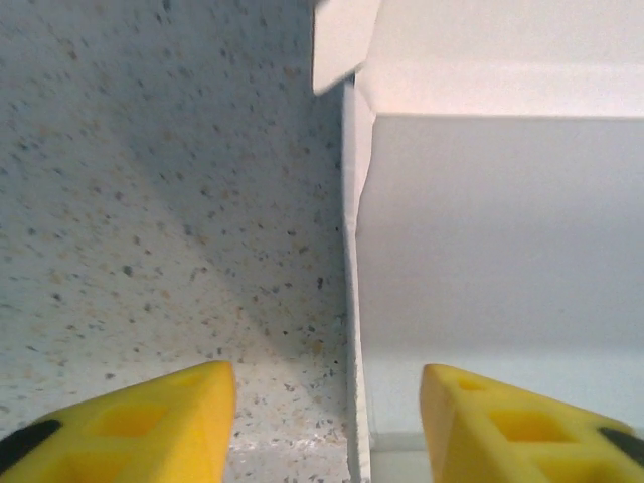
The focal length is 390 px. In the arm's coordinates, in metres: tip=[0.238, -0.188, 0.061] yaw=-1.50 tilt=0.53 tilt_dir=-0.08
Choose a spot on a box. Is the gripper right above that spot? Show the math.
Box: at (493, 163)
Going straight down, the gripper lands at: (314, 337)
Gap right in the image ~ 0.072 m
Gap up in the image ~ 0.068 m
Image right, in the arm's axes = (cos(yaw), sin(yaw)) = (cos(-1.50), sin(-1.50)) = (0.071, -0.997)
Image up, in the arm's axes = (-sin(yaw), cos(yaw)) = (0.997, 0.071)
Move = gap right * image right + gap up * image up = 0.072 * (0.071, -0.997) + 0.068 * (0.997, 0.071) = (0.073, -0.067) m
Goal = tip + move = (0.238, -0.188) + (0.073, -0.067) = (0.311, -0.255) m
Distance to move = sqrt(0.073**2 + (-0.067)**2) = 0.099 m
Lined up (within 0.02 m)? 0.099 >= 0.02, so no
